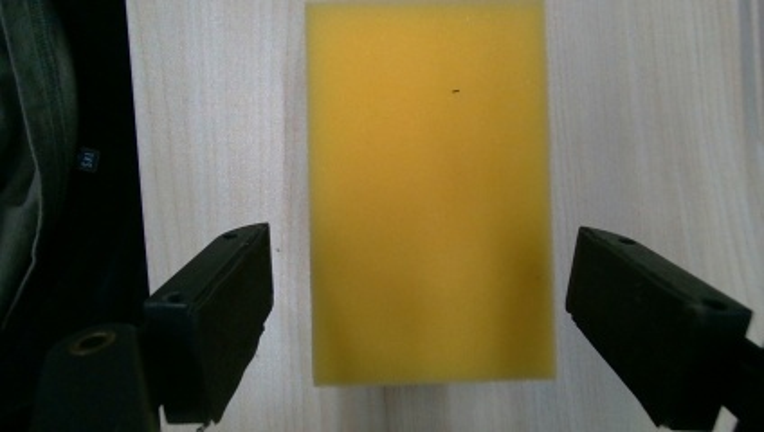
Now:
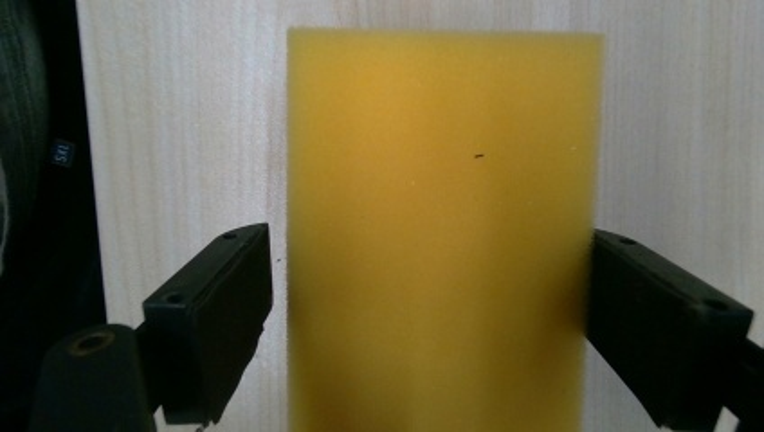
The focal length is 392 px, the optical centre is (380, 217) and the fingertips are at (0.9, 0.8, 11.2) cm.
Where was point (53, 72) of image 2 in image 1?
[81, 88]
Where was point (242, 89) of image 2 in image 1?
[261, 69]
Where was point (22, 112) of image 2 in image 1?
[56, 121]
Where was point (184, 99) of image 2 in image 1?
[214, 89]
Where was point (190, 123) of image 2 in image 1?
[219, 111]
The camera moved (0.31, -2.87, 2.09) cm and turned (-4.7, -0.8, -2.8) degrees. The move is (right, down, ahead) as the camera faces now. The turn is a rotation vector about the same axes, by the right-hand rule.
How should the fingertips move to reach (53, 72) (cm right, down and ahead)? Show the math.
Same point in image 1: (81, 88)
Lens distortion: small
With the camera's turn undone = (81, 88) rotated by (4.7, 0.8, 2.8) degrees = (88, 38)
Parallax in x = 88 − 53 = 35 px
Pixels from centre = 88 − 380 = -292 px
Depth = (focal length × move right − pixels from centre × move ahead) ÷ parallax = (392 × 0.31 − (-292) × 2.09) ÷ 35 = (121.52 − (-610.28)) ÷ 35 = 731.8 ÷ 35 = 20.9 cm
Right of the camera ≈ -17.6 cm
Down from the camera ≈ -7.8 cm
From the fingertips = (right, down, depth) − fingertips = (-17.6, -7.8, 20.9) − (0.9, 0.8, 11.2) = (-18.5, -8.6, 9.7) cm
Would the fingertips close on that exact spot? no
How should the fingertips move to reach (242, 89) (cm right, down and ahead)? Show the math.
Same point in image 1: (261, 69)
Lens distortion: small
With the camera's turn undone = (261, 69) rotated by (4.7, 0.8, 2.8) degrees = (271, 26)
Parallax in y = 26 − 89 = -63 px
Pixels from centre = 26 − 217 = -191 px
Depth = (focal length × move down − pixels from centre × move ahead) ÷ parallax = (392 × (-2.87) − (-191) × 2.09) ÷ (-63) = (-1125.04 − (-399.19)) ÷ (-63) = -725.85 ÷ (-63) = 11.5 cm
Right of the camera = (x − centre x) × depth ÷ focal length = (242 − 380) × 11.5 ÷ 392 = -4.0 cm
Down from the camera = (y − centre y) × depth ÷ focal length = (89 − 217) × 11.5 ÷ 392 = -3.8 cm
From the fingertips = (right, down, depth) − fingertips = (-4.0, -3.8, 11.5) − (0.9, 0.8, 11.2) = (-4.9, -4.6, 0.3) cm
Would the fingertips close on that exact spot? no
